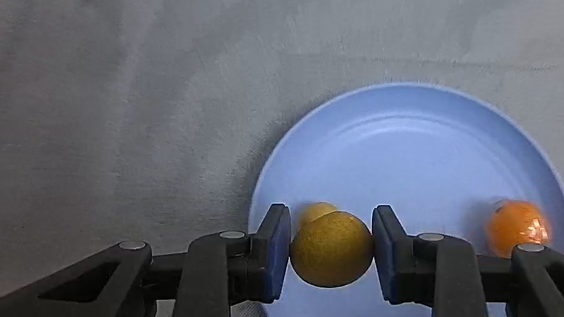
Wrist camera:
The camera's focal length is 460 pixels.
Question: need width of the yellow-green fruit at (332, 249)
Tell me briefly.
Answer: In reality, the yellow-green fruit at (332, 249) is 2.5 cm wide.

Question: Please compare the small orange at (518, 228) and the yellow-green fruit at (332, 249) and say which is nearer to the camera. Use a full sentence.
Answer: Between the small orange at (518, 228) and the yellow-green fruit at (332, 249), the one closer to the camera is the yellow-green fruit.

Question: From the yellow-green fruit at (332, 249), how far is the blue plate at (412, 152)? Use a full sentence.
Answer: The Euclidean distance from the yellow-green fruit at (332, 249) to the blue plate at (412, 152) measures 16.2 cm.

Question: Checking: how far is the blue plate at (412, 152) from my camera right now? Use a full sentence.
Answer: The z-distance from the camera to the blue plate at (412, 152) is 28.3 cm.

